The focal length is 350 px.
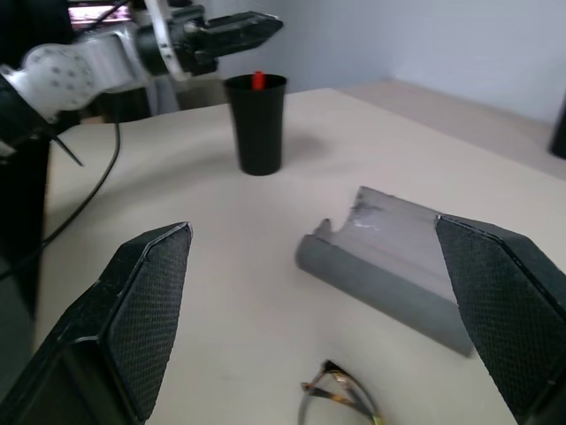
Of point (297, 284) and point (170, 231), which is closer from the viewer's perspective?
point (170, 231)

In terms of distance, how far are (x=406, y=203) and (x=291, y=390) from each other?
0.203m

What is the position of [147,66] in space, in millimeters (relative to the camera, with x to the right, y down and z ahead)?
(-132, -146, 343)

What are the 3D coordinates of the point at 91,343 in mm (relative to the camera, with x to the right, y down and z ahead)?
(-30, 21, 55)

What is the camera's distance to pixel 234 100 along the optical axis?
0.395m

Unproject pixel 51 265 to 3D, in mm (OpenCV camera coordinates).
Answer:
(-216, 48, 327)

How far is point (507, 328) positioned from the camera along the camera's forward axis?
0.070 metres

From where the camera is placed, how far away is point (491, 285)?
0.075m

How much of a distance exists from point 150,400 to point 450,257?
3.12 inches

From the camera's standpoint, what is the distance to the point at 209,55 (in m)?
0.336

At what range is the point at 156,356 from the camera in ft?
0.238

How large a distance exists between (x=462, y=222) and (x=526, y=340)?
32 millimetres

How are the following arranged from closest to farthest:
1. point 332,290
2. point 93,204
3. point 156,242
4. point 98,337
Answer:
point 98,337
point 156,242
point 332,290
point 93,204

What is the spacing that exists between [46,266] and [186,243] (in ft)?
0.987

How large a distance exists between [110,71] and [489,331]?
37.1 cm

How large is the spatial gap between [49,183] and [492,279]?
51.0 cm

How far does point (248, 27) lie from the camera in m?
0.328

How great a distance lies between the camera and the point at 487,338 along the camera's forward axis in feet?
0.248

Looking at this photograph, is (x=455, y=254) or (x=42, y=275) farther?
(x=42, y=275)

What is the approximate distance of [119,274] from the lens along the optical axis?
67 mm

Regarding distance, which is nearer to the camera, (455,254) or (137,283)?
(137,283)

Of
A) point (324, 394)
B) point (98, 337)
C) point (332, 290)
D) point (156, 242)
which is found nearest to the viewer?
point (98, 337)

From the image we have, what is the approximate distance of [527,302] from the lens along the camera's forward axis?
6.4 centimetres
